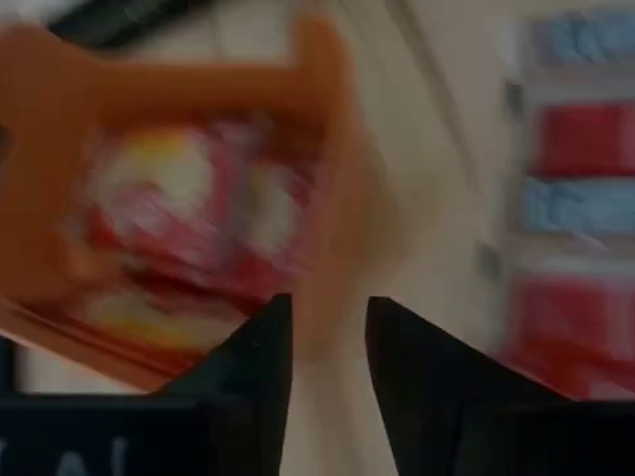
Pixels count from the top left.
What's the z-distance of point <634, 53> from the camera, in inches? 9.9
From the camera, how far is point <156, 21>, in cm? 37.8
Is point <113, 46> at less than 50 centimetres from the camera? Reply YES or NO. YES.
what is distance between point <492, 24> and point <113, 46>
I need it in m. 0.326
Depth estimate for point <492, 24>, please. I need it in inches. 11.5
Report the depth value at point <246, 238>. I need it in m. 0.255
